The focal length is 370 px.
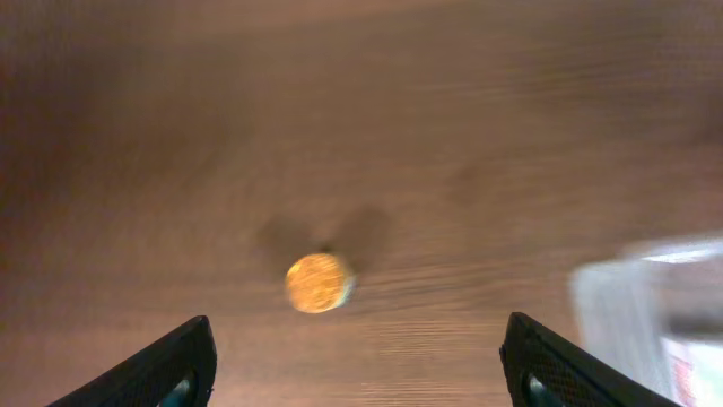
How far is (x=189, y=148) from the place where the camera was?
33.9cm

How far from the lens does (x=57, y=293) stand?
12.76 inches

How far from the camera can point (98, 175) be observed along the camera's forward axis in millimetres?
344

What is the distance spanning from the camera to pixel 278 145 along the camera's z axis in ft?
1.08

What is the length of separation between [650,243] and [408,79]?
0.23 meters

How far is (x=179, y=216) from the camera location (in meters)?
0.33

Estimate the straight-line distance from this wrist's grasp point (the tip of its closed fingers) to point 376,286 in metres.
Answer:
0.20

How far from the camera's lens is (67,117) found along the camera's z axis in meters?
0.36

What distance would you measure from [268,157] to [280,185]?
0.03 meters

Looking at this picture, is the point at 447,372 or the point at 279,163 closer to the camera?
the point at 447,372

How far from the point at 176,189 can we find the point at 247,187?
6.8 cm

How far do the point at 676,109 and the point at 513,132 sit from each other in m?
0.13

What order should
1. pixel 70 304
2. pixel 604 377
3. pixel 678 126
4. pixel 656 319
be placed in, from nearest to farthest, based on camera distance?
1. pixel 604 377
2. pixel 656 319
3. pixel 678 126
4. pixel 70 304

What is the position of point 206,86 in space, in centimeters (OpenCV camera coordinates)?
(-15.0, -11.3, 35.0)

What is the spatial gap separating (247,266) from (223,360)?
0.252ft

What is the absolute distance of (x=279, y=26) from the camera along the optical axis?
354 mm

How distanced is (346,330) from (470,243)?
120 mm

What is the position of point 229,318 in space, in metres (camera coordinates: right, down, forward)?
(-0.110, 0.093, 0.302)

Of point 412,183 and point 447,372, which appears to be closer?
point 447,372

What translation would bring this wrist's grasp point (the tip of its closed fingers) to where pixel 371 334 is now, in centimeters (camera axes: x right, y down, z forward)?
(0.7, 6.7, 19.2)

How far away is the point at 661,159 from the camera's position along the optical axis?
0.946 feet

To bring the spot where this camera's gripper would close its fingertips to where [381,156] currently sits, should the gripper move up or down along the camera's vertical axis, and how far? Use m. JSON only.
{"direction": "up", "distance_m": 0.075}

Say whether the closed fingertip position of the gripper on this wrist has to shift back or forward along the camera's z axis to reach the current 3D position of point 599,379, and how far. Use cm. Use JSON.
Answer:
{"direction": "back", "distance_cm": 3.4}

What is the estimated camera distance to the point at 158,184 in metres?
0.33

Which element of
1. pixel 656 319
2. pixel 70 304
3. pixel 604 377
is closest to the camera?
pixel 604 377

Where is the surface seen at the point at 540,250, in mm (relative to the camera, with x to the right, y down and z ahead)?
(139, 35, 285)

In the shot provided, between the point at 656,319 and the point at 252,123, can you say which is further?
the point at 252,123
